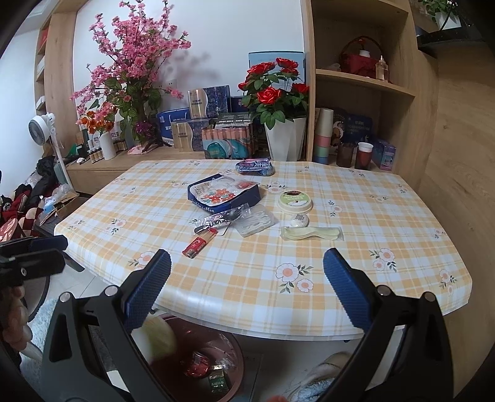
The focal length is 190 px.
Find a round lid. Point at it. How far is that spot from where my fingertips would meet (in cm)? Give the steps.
Where the fingertips would meet: at (249, 250), depth ≈ 12.9 cm
Round lid: at (294, 201), depth ≈ 44.4 cm
Forward = object depth - fingertip depth = 44.4 - 12.9 = 31.5 cm
Right of the fingertips ≈ 10.9 cm
Down from the fingertips ≈ -2.8 cm
Total distance = √(forward² + right² + down²) = √(31.5² + 10.9² + (-2.8)²) = 33.4 cm
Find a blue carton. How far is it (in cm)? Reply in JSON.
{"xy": [251, 197], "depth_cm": 46.4}
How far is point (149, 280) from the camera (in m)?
0.081
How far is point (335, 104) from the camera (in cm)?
81.5
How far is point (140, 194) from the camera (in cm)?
54.8
